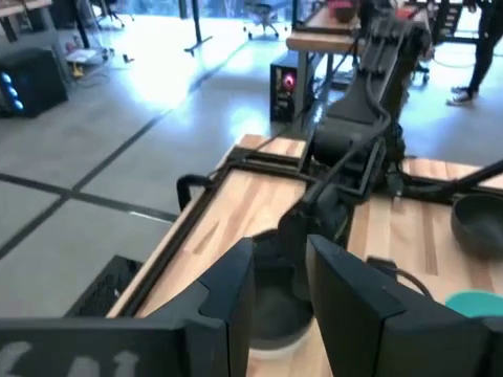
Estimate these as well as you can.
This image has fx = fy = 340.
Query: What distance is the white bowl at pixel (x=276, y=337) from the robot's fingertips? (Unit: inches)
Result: approximately 15 inches
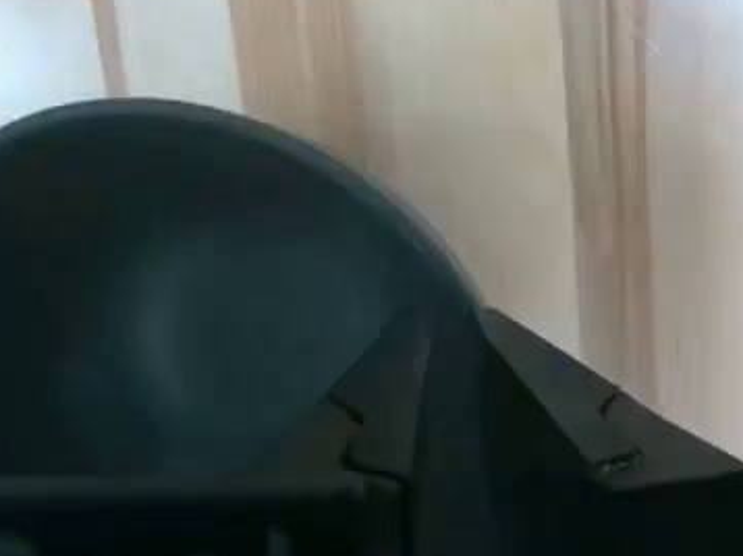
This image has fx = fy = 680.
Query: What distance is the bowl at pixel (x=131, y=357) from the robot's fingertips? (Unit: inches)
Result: approximately 4 inches
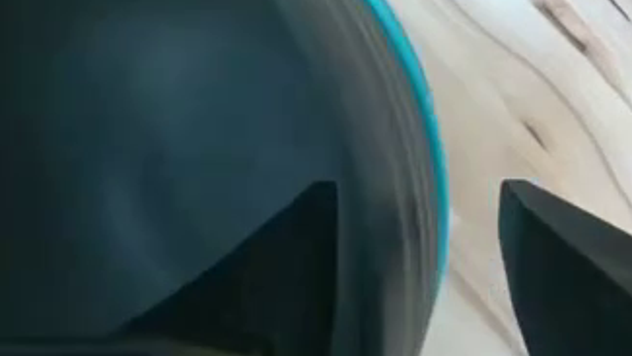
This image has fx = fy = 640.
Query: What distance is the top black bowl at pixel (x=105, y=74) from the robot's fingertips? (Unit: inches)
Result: approximately 4 inches
